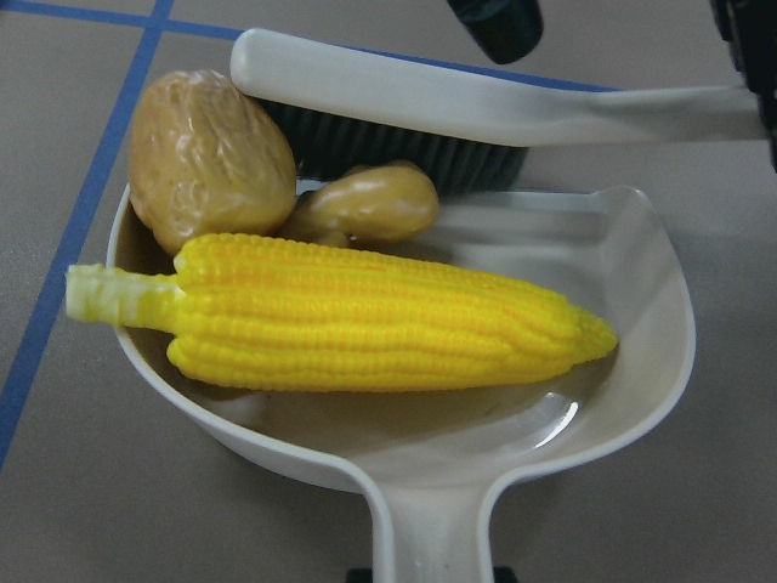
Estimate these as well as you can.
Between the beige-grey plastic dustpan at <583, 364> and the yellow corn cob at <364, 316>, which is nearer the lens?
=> yellow corn cob
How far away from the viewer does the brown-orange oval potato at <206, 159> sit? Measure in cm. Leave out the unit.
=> 19
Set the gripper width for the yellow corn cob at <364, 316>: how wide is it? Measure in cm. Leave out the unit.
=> 5
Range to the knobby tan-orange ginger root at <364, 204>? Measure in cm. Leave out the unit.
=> 22
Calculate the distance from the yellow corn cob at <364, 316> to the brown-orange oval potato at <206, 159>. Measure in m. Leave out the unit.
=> 0.07
